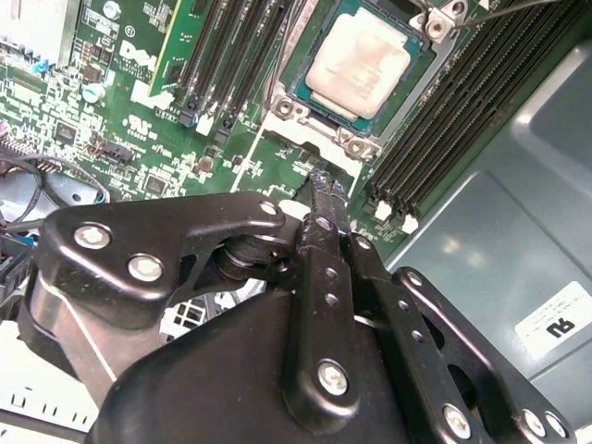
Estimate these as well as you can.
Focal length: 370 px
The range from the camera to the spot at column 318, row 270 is 9 cm.
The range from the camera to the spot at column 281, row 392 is 6 cm.
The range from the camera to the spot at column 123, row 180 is 23 cm.
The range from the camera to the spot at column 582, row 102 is 17 cm.
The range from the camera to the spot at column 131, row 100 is 20 cm.
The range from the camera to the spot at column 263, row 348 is 7 cm.
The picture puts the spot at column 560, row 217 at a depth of 15 cm.
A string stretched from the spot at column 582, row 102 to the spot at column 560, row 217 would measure 6 cm.
